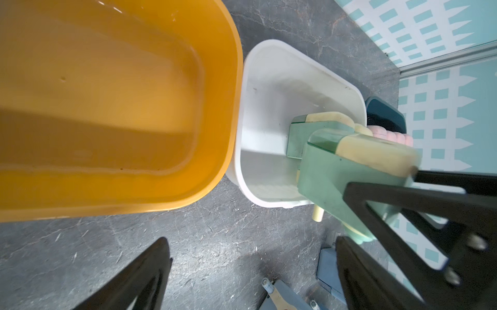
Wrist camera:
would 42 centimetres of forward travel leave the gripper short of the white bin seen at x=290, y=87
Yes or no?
No.

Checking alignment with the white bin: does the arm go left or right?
The white bin? right.

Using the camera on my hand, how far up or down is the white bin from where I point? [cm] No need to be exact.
5 centimetres up in the tool frame.

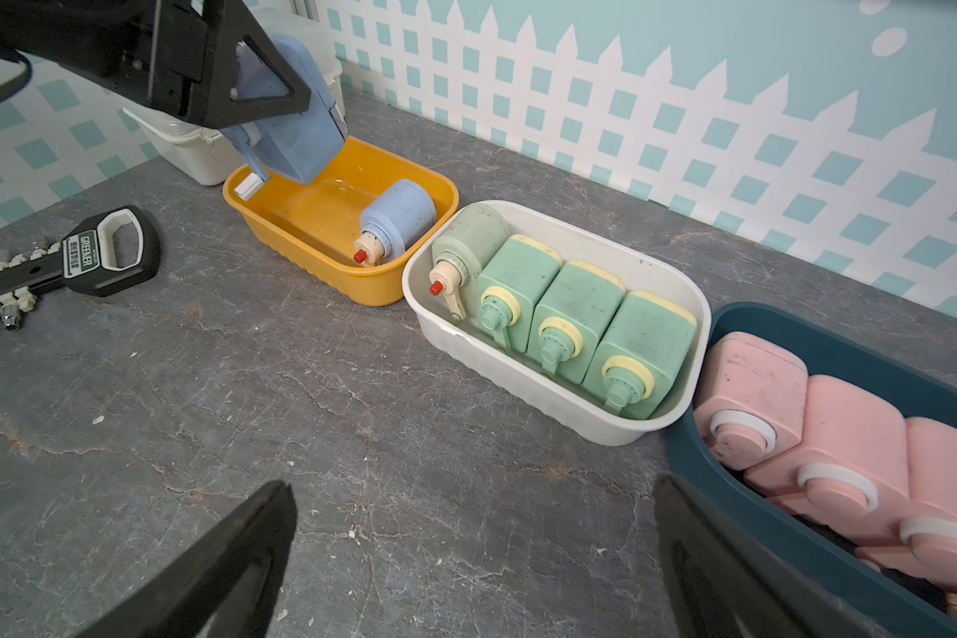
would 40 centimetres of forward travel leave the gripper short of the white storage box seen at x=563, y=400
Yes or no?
No.

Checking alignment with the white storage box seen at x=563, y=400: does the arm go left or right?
The white storage box seen at x=563, y=400? right.

